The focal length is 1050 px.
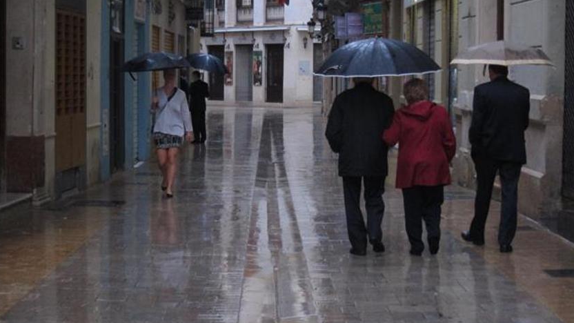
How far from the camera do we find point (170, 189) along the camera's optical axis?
14691 mm

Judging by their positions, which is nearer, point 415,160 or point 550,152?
point 415,160

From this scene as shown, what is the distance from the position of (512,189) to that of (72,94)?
713 centimetres

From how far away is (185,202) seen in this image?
1421 cm

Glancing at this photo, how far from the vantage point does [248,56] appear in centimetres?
6357

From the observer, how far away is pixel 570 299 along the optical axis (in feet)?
26.9

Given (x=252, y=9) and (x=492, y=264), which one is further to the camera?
(x=252, y=9)

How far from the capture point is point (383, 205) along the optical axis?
10.2 m

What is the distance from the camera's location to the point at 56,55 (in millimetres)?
13960

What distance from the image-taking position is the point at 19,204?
12.6 meters

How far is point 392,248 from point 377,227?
0.50m

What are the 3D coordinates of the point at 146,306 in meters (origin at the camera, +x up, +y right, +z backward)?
(-1.10, -1.06, -7.99)

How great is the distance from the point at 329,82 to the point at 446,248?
124ft

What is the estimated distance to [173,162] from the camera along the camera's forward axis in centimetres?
1458

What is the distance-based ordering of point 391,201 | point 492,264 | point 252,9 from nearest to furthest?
point 492,264
point 391,201
point 252,9

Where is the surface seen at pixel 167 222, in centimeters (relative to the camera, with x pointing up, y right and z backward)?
(-71, -140, -1232)

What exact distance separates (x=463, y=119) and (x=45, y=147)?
647 centimetres

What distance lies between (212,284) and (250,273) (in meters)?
0.60

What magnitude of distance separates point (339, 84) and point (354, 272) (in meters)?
32.9

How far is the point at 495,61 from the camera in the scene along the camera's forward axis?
399 inches

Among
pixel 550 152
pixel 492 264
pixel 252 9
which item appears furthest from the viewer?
pixel 252 9

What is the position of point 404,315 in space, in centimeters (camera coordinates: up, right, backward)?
(-112, 86, -772)
